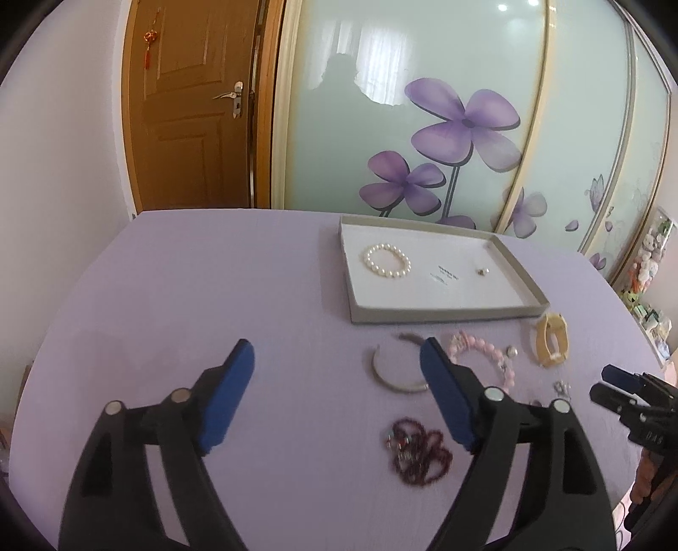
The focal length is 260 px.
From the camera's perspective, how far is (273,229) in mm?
392

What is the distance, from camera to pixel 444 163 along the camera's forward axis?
71.7 centimetres

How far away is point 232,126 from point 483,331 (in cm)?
126.3

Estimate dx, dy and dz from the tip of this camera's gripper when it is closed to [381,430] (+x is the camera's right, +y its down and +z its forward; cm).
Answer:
(3.5, 8.9, 5.0)

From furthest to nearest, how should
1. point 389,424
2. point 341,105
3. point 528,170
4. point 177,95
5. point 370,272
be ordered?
point 177,95 → point 528,170 → point 341,105 → point 370,272 → point 389,424

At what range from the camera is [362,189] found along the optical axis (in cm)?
76.6

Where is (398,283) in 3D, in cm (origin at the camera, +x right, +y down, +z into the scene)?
(7.7, 0.8, 32.2)

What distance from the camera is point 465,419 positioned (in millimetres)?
66

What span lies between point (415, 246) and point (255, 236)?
243 millimetres

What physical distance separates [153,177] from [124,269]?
4.277 feet

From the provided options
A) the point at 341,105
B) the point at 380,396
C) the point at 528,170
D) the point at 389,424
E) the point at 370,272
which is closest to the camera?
the point at 389,424

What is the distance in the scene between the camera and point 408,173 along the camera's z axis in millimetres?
737

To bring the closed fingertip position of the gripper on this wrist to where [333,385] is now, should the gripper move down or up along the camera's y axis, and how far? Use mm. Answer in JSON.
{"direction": "down", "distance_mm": 59}

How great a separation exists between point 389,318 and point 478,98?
2.481 ft

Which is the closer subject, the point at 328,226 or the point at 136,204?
the point at 328,226

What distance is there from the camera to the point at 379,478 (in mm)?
149

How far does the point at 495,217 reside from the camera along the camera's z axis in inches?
33.47

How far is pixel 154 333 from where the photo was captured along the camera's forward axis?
219 millimetres

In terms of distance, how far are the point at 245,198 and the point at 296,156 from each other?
26.99 inches

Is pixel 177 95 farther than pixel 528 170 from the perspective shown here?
Yes

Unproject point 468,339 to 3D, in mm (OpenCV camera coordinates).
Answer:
(140, 68, 251)

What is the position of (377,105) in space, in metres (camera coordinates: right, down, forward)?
(0.107, -0.468, 0.597)

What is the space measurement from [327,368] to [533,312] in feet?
0.959

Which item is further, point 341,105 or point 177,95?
point 177,95

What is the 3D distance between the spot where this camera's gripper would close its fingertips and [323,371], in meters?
0.103

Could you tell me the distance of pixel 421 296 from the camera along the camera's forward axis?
309 millimetres

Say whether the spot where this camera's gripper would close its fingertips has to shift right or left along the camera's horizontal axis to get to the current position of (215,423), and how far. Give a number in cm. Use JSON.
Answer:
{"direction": "left", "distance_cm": 3.9}
